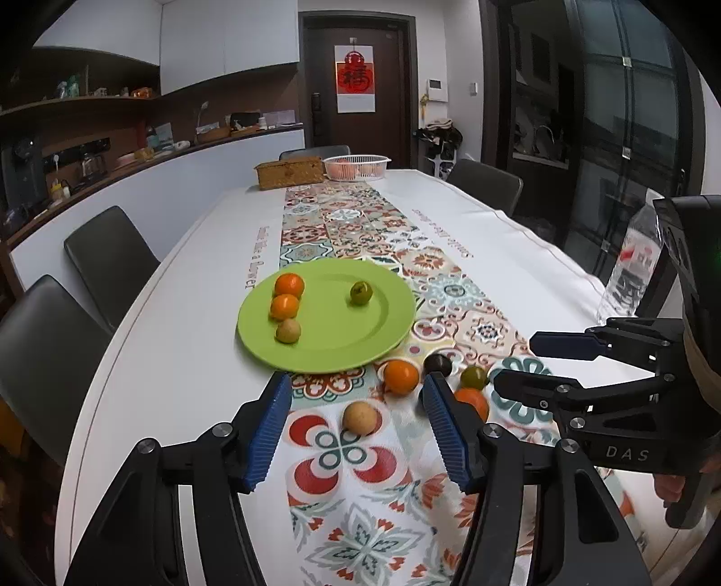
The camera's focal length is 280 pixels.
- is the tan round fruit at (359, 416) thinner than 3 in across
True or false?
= True
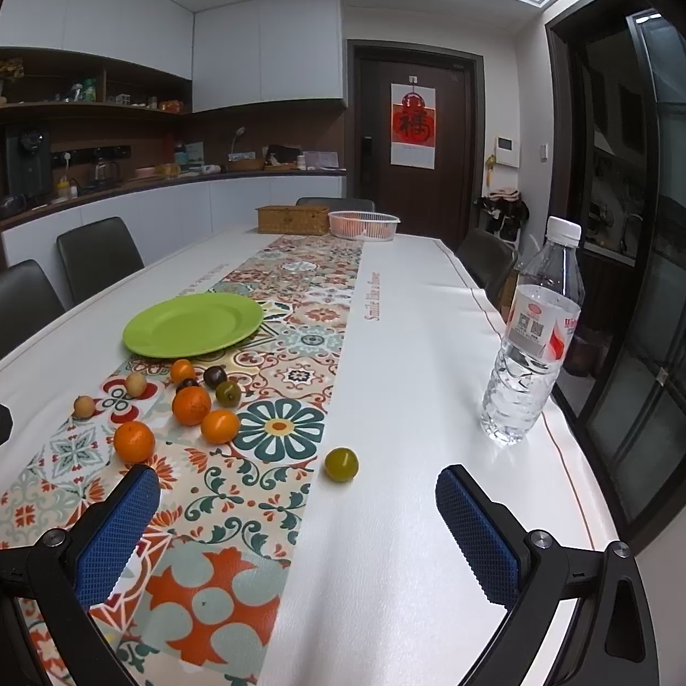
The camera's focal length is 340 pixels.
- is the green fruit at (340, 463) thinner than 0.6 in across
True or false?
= False
